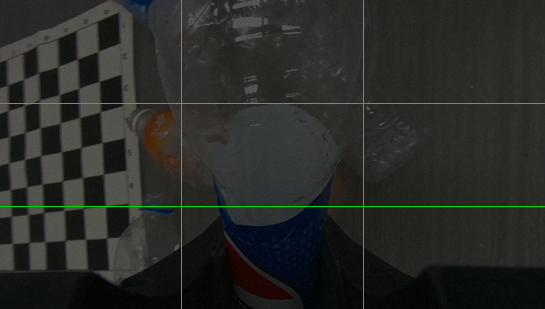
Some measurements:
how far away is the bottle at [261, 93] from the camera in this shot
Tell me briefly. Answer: Estimated at 8.2 cm.
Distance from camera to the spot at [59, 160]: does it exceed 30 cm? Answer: yep
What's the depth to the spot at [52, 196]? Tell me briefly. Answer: Maybe 46.0 cm.
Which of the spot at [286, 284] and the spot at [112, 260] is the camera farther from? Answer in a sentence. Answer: I think the spot at [112, 260].
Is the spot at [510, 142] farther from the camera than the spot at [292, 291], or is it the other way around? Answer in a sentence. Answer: The spot at [510, 142] is further away.
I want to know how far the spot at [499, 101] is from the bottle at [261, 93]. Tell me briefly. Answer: About 23.9 cm.
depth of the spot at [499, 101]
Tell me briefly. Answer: About 25.3 cm.
